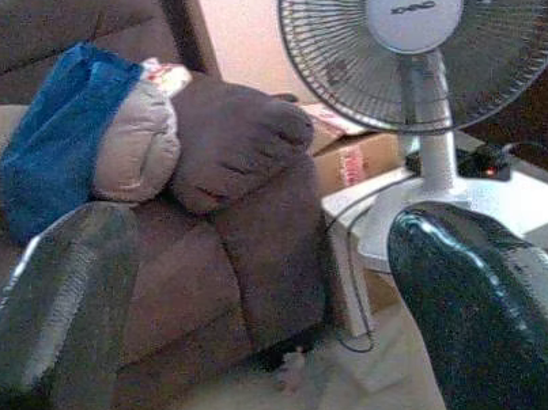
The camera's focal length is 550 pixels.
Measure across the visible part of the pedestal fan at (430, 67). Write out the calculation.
Actual size ≈ 30.6 cm
Edges: (294, 67), (544, 67)
Size in the image = 544 − 294 = 250 px
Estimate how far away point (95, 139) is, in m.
1.004
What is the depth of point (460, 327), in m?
0.078
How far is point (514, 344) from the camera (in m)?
0.064
